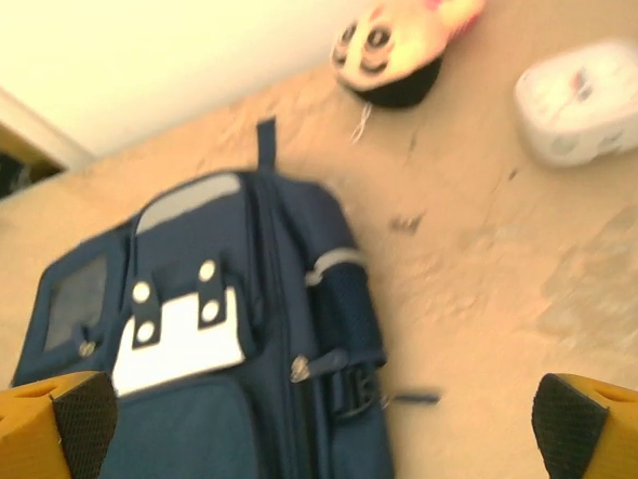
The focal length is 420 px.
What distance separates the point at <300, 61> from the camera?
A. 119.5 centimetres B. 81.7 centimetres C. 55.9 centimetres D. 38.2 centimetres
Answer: C.
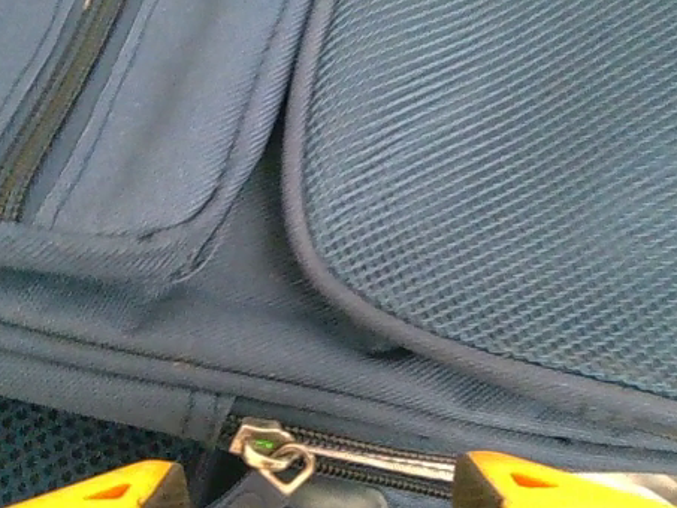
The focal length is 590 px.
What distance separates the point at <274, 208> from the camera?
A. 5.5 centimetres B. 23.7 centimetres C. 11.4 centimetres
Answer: C.
